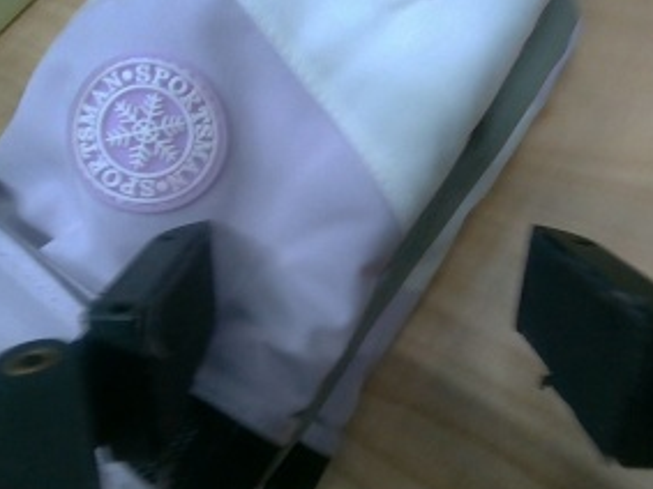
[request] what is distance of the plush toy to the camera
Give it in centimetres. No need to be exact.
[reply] Not in frame
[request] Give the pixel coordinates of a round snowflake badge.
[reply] (148,134)
